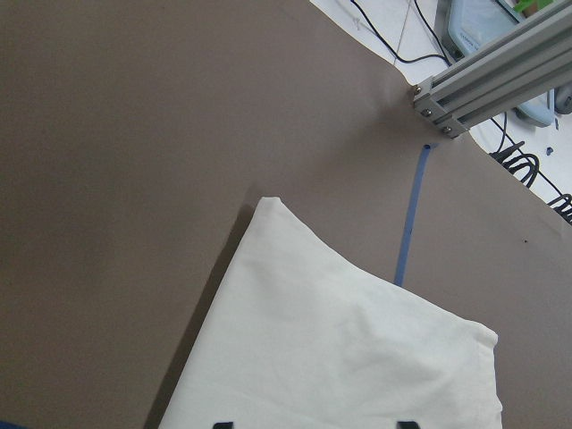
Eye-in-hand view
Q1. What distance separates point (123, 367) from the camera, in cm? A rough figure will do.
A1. 24 centimeters, roughly.

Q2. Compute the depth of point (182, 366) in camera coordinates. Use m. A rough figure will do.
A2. Roughly 0.25 meters.

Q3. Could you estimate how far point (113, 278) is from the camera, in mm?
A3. Around 245 millimeters.

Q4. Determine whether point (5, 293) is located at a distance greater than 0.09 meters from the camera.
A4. Yes

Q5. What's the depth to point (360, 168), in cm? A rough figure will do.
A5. Roughly 38 centimeters.

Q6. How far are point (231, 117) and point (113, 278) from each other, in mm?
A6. The distance is about 147 millimeters.

